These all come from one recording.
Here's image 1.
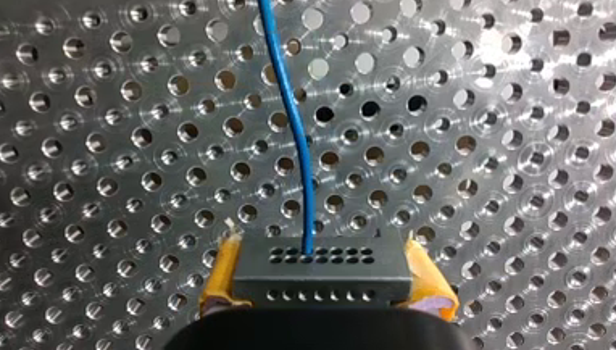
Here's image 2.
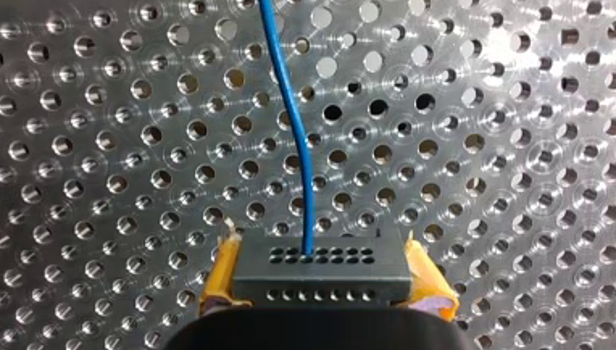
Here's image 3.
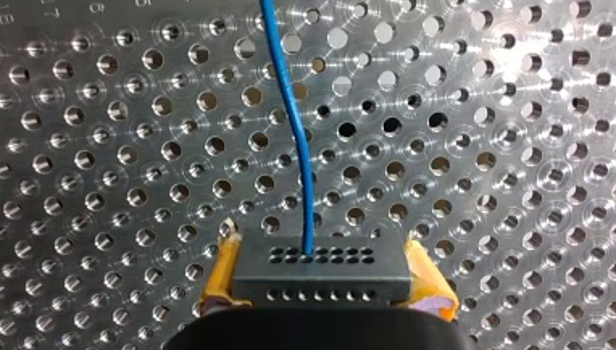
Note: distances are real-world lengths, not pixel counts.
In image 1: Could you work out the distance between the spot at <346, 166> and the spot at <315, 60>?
48 millimeters
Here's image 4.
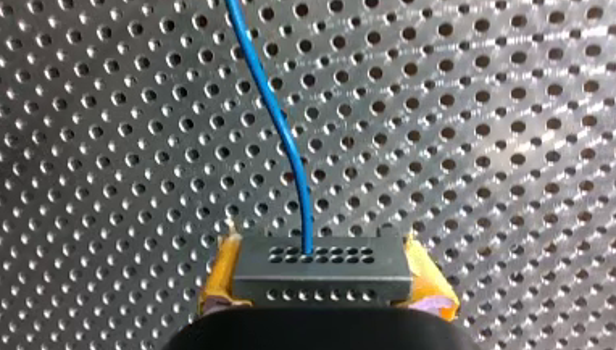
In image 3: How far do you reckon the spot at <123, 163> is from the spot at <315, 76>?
96 millimeters
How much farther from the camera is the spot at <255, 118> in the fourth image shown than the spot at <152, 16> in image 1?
100 millimeters
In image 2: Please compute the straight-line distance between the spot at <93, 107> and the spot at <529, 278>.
213 millimeters
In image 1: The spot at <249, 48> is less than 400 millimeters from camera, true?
yes
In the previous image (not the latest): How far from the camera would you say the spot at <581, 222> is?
222 millimeters
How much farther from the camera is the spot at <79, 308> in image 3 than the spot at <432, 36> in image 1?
40 millimeters
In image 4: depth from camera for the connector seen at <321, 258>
119 millimeters
